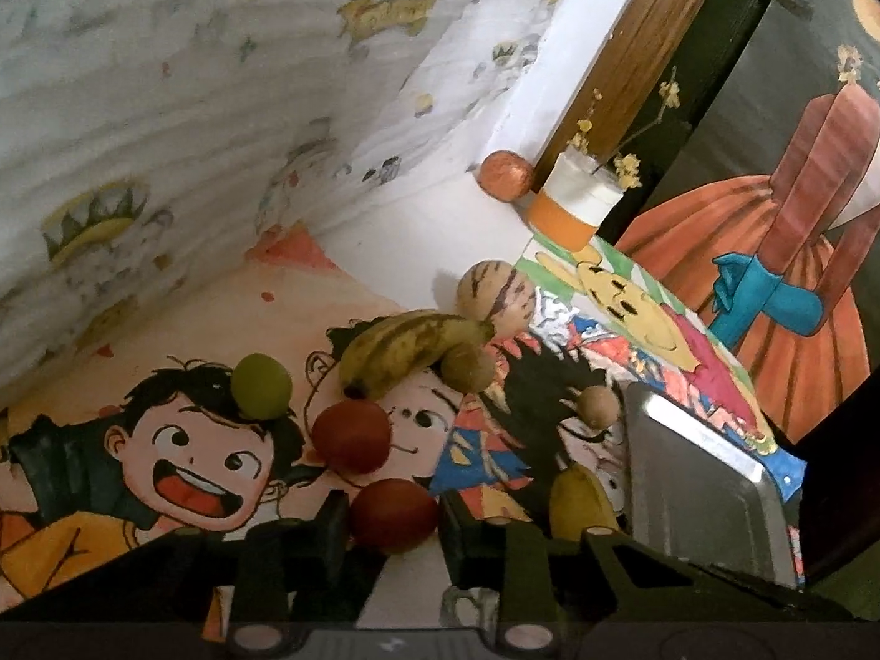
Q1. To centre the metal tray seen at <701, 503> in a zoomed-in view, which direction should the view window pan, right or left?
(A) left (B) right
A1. B

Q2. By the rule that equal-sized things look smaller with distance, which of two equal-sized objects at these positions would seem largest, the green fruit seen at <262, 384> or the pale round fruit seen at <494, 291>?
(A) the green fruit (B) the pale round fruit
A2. A

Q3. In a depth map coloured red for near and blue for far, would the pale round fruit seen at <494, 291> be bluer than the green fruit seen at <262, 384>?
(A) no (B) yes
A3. B

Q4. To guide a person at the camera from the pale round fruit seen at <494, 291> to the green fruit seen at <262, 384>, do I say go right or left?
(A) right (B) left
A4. B

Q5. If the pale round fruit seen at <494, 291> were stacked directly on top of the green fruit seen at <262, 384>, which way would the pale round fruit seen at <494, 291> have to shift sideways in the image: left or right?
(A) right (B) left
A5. B

